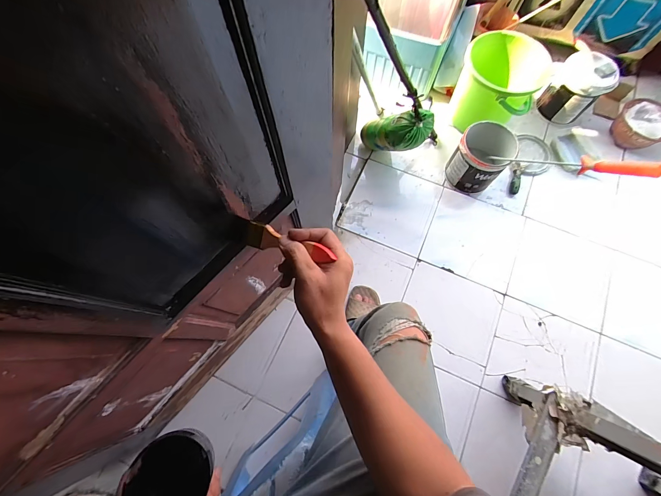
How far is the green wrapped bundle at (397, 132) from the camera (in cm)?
100.0
